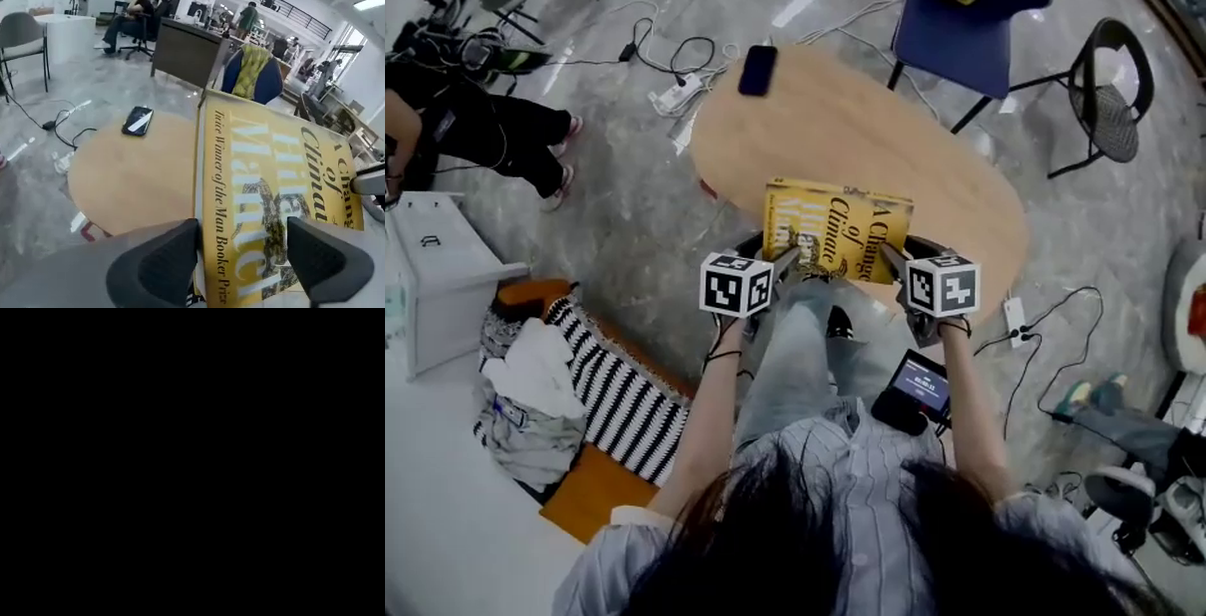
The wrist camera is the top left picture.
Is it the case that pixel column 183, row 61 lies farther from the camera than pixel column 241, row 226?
Yes.

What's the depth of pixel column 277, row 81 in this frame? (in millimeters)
846 millimetres.

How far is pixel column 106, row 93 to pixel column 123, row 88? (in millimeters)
198 millimetres.

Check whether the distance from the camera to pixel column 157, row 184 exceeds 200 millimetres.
Yes.

